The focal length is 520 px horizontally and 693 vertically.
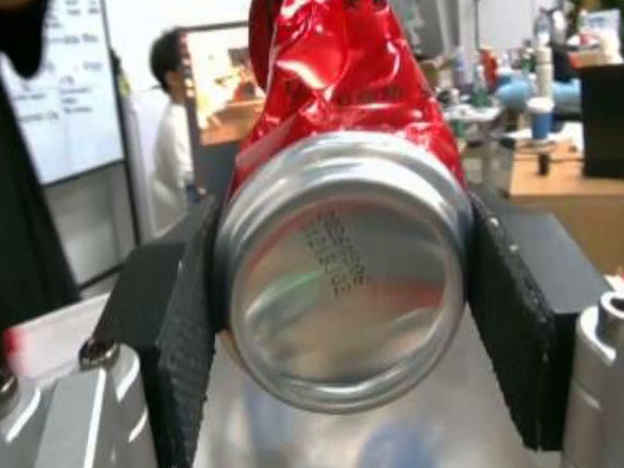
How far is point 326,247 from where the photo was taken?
0.322 ft

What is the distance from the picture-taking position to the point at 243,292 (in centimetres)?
10.1

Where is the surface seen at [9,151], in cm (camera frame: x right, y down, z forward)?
(-42.0, -8.5, 69.6)

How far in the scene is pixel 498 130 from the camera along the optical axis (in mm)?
2718

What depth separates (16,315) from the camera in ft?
2.274

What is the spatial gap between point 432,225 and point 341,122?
2.3 centimetres

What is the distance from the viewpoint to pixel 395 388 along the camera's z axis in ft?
0.366

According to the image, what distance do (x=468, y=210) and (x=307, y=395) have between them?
43 millimetres

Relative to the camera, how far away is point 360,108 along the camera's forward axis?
10.7 centimetres

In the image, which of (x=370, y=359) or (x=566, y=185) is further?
(x=566, y=185)

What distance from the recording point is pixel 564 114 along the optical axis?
2.303 metres

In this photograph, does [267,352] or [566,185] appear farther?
[566,185]

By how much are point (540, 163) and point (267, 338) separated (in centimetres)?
181.9

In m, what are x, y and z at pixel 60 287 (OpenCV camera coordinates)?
(-0.375, 0.060, 0.765)

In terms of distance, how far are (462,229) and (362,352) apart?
27mm

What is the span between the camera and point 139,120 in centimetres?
334.8

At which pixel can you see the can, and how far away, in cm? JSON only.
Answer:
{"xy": [345, 222], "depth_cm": 9.7}
